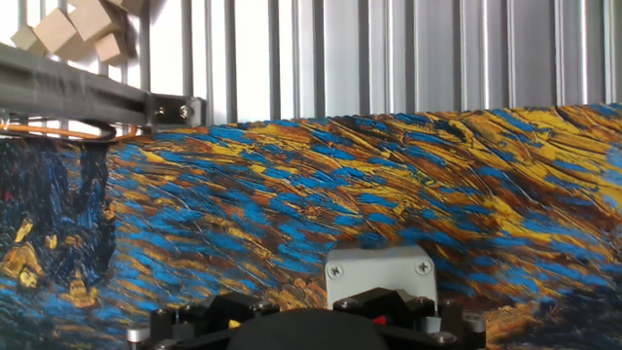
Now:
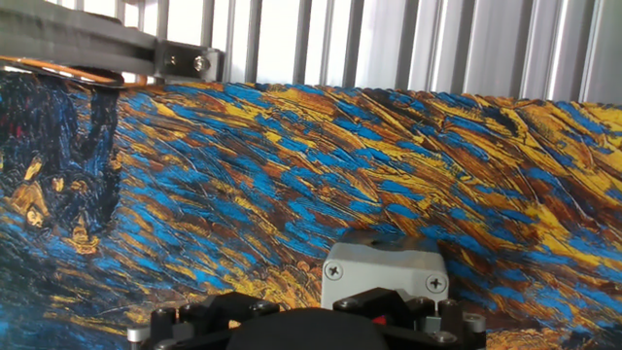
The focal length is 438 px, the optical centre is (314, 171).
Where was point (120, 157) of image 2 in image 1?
[114, 207]
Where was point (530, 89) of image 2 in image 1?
[469, 103]
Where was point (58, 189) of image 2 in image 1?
[52, 246]
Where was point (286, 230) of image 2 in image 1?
[280, 252]
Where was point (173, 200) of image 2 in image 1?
[169, 240]
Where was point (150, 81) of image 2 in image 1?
[138, 132]
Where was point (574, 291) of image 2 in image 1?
[535, 266]
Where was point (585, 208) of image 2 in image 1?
[531, 194]
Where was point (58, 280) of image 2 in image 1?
[57, 338]
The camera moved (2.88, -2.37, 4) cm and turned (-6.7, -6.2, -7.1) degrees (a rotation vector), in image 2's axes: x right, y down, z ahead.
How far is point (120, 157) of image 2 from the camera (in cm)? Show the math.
Same point in image 1: (114, 207)
Lens distortion: small
With the camera's turn undone = (114, 207) rotated by (6.7, 6.2, 7.1) degrees = (169, 134)
Shift in x = 169 − 120 = 49 px
Pixels from centre = 169 − 314 = -145 px
Depth = (focal length × move right − pixels from centre × move ahead) / shift = (438 × 2.88 − (-145) × 4) / 49 = (1261.44 − (-580)) / 49 = 1841.44 / 49 = 37.6 cm
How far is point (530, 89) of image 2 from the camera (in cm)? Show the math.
Same point in image 1: (469, 103)
Lens distortion: small
With the camera's turn undone = (469, 103) rotated by (6.7, 6.2, 7.1) degrees = (540, 69)
Shift in y = 69 − 89 = -20 px
Pixels from centre = 69 − 171 = -102 px
Depth = (focal length × move down − pixels from centre × move ahead) / shift = (438 × (-2.37) − (-102) × 4) / (-20) = (-1038.06 − (-408)) / (-20) = -630.06 / (-20) = 31.5 cm
